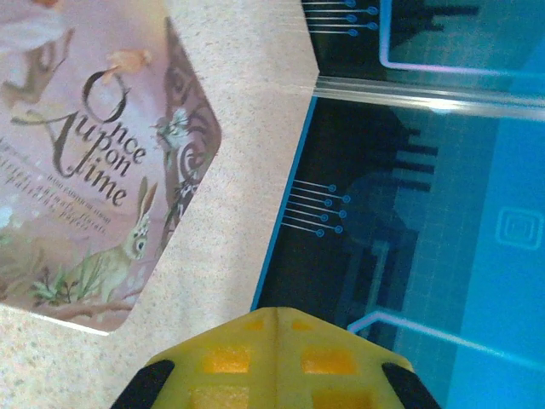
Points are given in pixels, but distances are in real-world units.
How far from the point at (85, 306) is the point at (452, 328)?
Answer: Best guess: 67.0cm.
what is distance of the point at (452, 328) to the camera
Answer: It's about 64.1cm away.
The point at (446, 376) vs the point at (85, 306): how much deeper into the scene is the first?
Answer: Around 43.4cm, I think.
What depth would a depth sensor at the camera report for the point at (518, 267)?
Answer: It's 63.6cm away.
